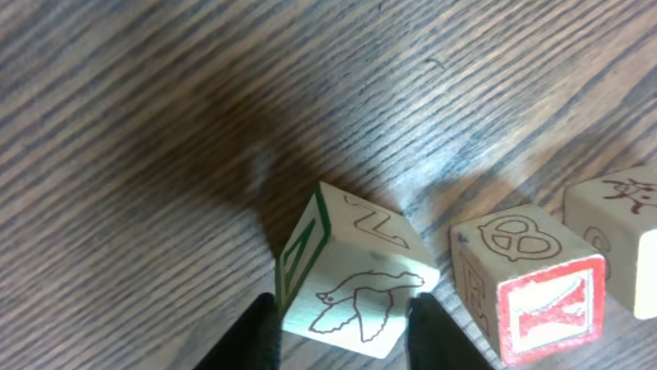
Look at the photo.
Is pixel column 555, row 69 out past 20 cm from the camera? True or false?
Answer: False.
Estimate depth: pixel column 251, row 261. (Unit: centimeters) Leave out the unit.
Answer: 12.6
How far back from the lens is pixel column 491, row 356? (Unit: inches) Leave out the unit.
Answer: 6.1
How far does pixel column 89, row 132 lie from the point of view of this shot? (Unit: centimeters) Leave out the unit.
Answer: 10.5
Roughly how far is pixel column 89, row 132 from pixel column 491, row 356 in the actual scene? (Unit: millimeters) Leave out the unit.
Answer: 154
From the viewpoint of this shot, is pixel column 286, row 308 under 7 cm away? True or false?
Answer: False.
